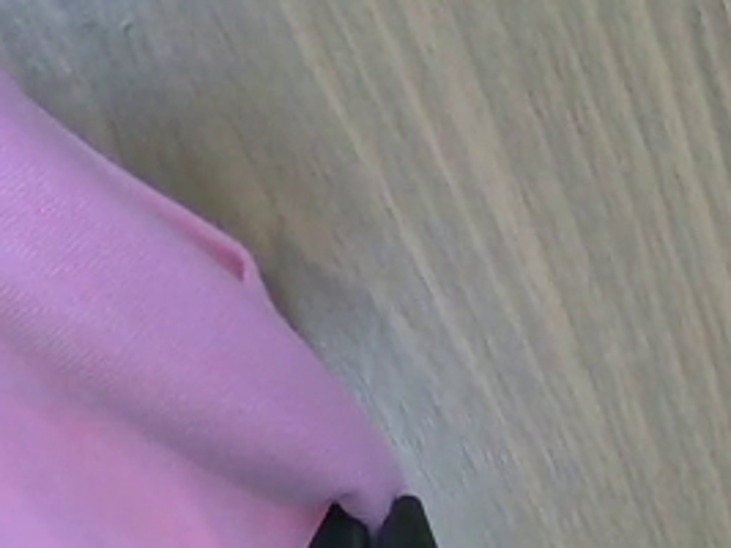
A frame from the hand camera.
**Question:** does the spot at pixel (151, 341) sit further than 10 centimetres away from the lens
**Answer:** yes

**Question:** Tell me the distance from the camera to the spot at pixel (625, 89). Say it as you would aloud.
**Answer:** twenty-two centimetres

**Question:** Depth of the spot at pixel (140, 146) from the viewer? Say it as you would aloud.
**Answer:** twenty-one centimetres

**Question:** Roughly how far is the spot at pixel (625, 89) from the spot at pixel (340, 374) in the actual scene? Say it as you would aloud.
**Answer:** eight centimetres

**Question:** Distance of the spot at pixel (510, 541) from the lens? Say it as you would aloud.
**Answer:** twenty-three centimetres

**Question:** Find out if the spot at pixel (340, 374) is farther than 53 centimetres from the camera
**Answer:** no

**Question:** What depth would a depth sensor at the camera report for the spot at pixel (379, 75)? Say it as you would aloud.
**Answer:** twenty-one centimetres

